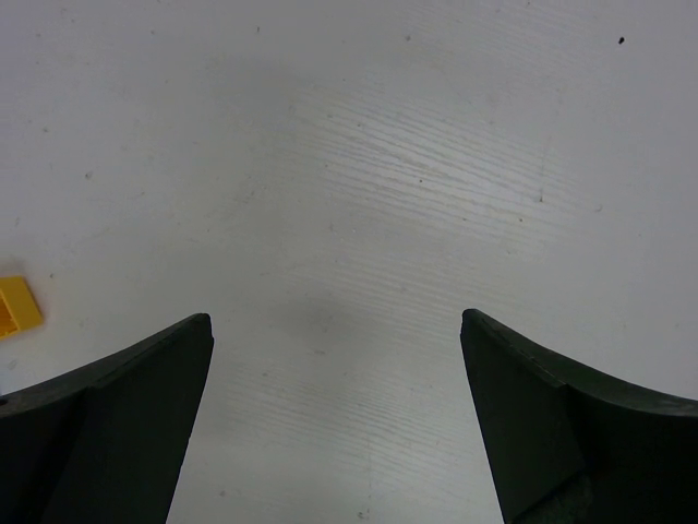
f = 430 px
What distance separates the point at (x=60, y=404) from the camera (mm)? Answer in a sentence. Along the camera's viewing axis, the point at (x=60, y=404) is 74 mm out.
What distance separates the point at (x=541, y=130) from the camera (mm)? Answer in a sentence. Along the camera's viewing axis, the point at (x=541, y=130) is 256 mm out.
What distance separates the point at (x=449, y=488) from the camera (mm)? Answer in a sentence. Along the camera's viewing axis, the point at (x=449, y=488) is 273 mm out.
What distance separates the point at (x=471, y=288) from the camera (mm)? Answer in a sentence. Along the camera's viewing axis, the point at (x=471, y=288) is 262 mm out.
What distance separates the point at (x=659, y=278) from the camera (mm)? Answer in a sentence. Along the camera's viewing axis, the point at (x=659, y=278) is 266 mm out.
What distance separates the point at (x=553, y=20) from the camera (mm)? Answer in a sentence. Along the camera's viewing axis, the point at (x=553, y=20) is 251 mm out.
